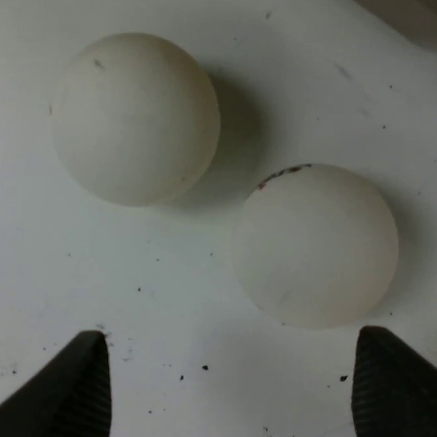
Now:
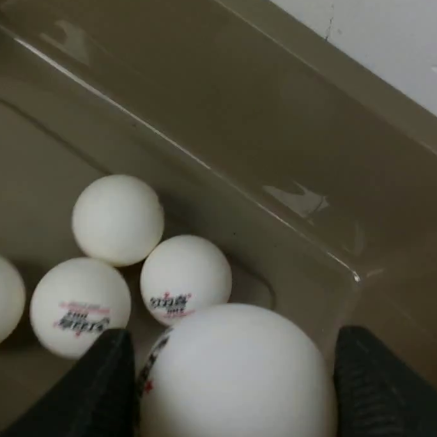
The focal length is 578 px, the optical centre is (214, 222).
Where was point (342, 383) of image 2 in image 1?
on the gripper
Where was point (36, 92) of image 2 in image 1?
out of view
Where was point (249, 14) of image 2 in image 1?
out of view
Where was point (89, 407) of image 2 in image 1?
on the gripper
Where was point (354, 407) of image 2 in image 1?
on the gripper
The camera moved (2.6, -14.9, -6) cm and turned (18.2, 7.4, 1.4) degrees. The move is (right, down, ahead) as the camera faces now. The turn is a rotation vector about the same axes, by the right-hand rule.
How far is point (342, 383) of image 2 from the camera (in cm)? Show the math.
Same point in image 1: it moves with the camera, so can't triangulate
Depth ≈ 10.7 cm
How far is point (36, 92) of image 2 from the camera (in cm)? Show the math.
Same point in image 1: out of view, so can't triangulate
Depth ≈ 27.3 cm
